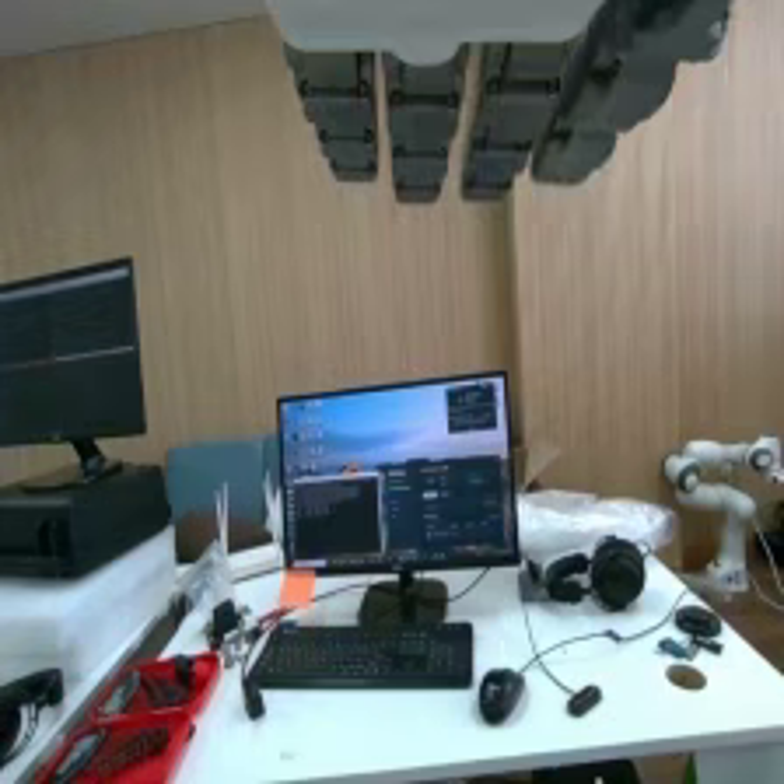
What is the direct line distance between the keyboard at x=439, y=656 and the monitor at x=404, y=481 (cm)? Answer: 29.4 cm
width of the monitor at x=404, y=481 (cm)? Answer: 52.5 cm
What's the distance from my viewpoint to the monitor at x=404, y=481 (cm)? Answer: 109.1 cm
